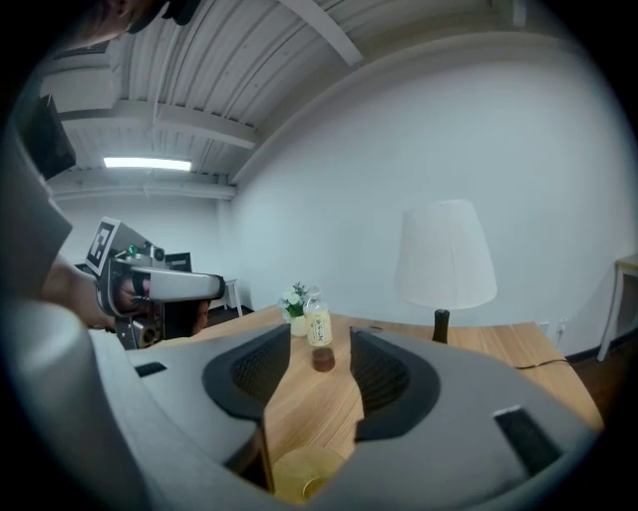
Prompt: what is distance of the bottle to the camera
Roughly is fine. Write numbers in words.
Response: Twelve inches.

